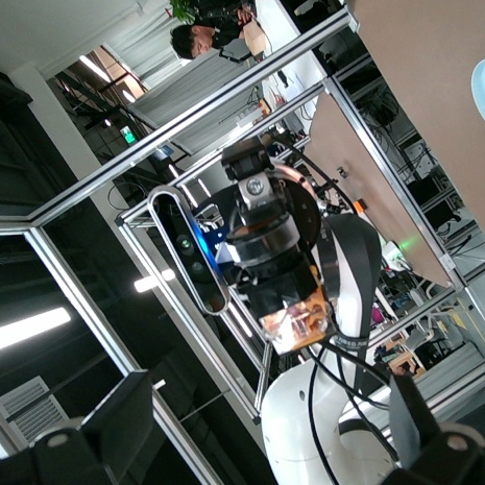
- Does the held switch at pixel (299, 325) lie left or right of the jaws?
- Right, no doubt.
- How far must you still advance to be level with the held switch at pixel (299, 325), in mm?
- That'd be 62 millimetres.
- Vertical misalignment, gripper frame, to the held switch at pixel (299, 325): how much and which way, in mm?
- About 3 millimetres up.
